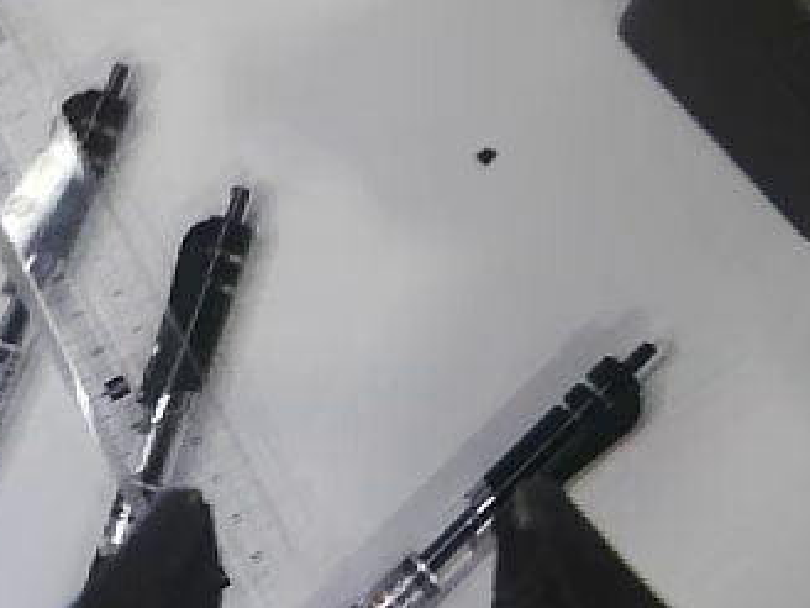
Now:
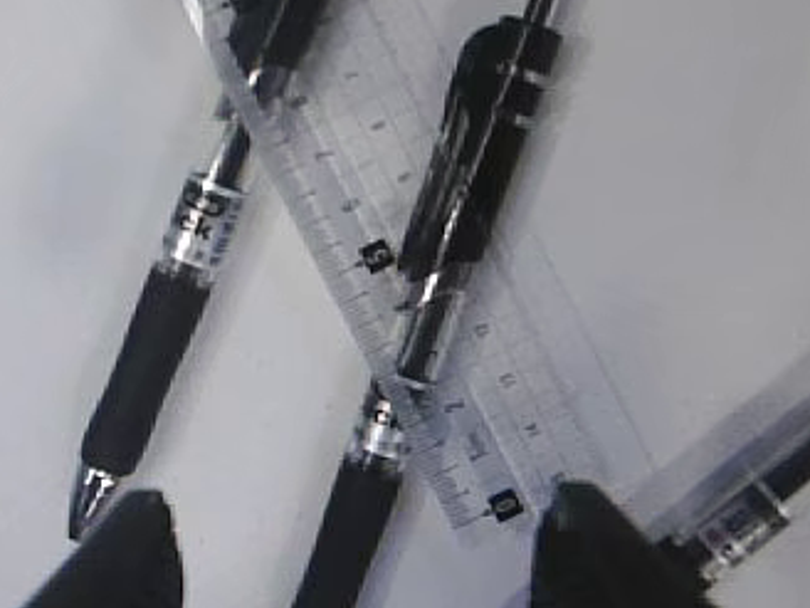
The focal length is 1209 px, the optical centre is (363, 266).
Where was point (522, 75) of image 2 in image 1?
[225, 256]
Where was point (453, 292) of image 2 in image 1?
[178, 413]
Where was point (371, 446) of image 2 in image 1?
[116, 539]
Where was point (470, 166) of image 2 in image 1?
[189, 320]
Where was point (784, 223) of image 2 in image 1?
[422, 359]
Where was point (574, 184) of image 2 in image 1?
[269, 336]
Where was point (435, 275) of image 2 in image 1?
[165, 398]
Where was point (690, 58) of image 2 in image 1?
[347, 243]
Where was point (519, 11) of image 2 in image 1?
[223, 213]
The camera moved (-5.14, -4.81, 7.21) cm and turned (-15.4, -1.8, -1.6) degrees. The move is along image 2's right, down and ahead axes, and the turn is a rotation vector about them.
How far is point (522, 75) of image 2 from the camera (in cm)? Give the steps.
Match in image 1: (225, 256)
Lens distortion: small
Corrected for the turn = (225, 256) rotated by (15.4, 1.8, 1.6) degrees = (264, -81)
Disparity in x = 264 - 522 = -258 px
Pixels from centre = 264 - 363 = -99 px
Depth = (focal length * move right - pixels from centre * move ahead) / disparity = (1209 * (-5.14) - (-99) * 7.21) / (-258) = (-6214.26 - (-713.79)) / (-258) = -5500.47 / (-258) = 21.3 cm
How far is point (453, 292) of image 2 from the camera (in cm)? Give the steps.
Match in image 1: (178, 413)
Lens distortion: small
Corrected for the turn = (178, 413) rotated by (15.4, 1.8, 1.6) degrees = (217, 81)
Disparity in x = 217 - 453 = -236 px
Pixels from centre = 217 - 363 = -146 px
Depth = (focal length * move right - pixels from centre * move ahead) / disparity = (1209 * (-5.14) - (-146) * 7.21) / (-236) = (-6214.26 - (-1052.66)) / (-236) = -5161.6 / (-236) = 21.9 cm
